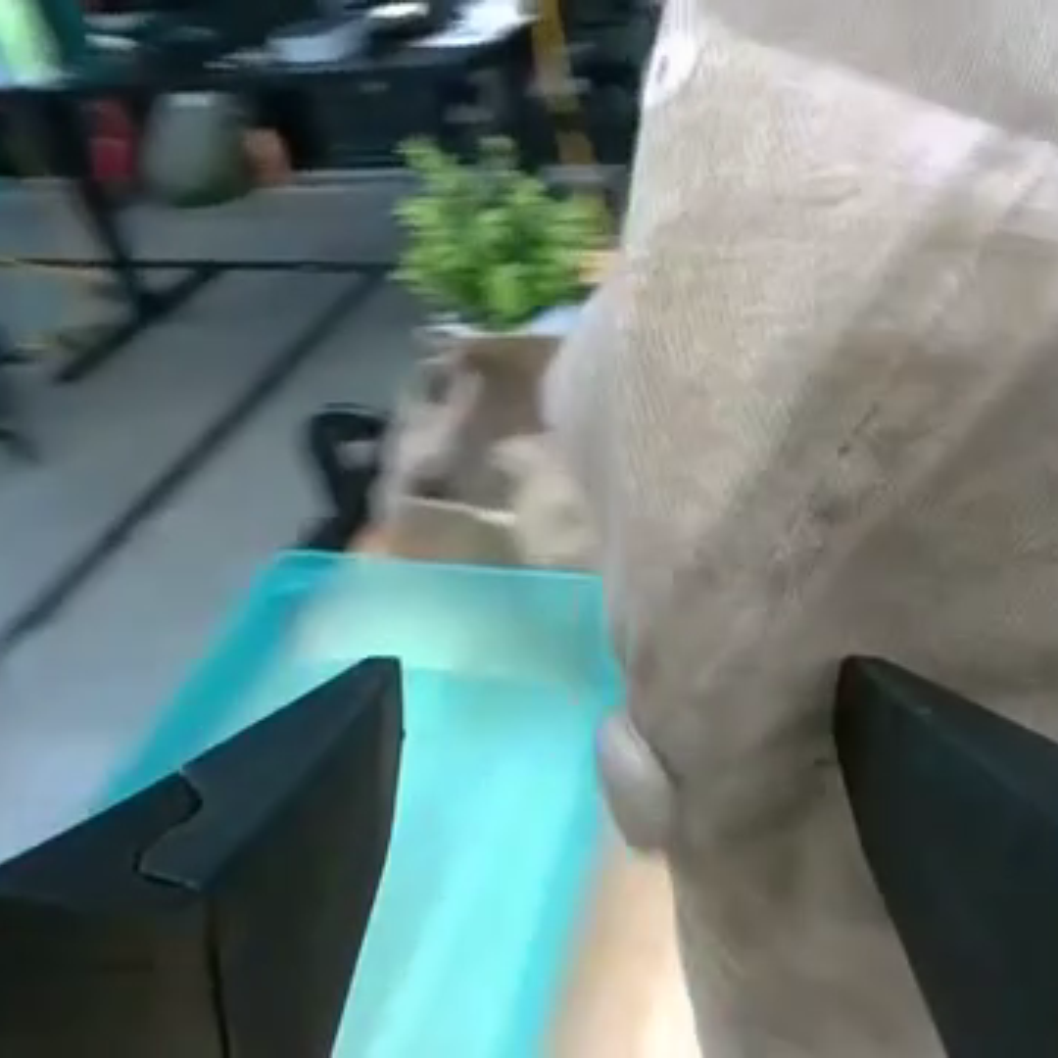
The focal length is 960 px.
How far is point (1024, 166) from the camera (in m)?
0.09
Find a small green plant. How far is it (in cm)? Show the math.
Position in the image: (504, 236)
Endpoints: (407, 233), (603, 233)
Size in pixels = 603 - 407 = 196 px
Physical size ≈ 12.8 cm
Depth = focal length × physical size / size in pixels = 960 × 12.8 / 196 = 62.7 cm
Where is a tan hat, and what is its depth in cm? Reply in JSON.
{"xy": [1006, 424], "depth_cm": 9.1}
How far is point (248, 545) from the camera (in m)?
2.11
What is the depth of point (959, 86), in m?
0.10
